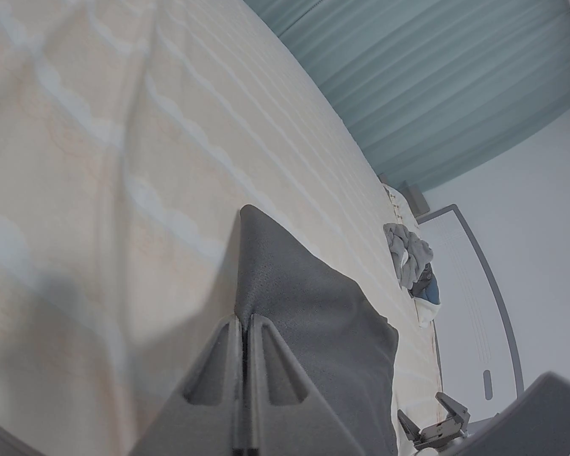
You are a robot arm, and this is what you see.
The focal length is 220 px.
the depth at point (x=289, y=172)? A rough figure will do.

26 cm

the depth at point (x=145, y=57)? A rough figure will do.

12 cm

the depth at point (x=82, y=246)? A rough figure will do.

7 cm

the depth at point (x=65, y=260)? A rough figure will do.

6 cm

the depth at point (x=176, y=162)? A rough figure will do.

13 cm

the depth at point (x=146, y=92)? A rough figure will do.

12 cm

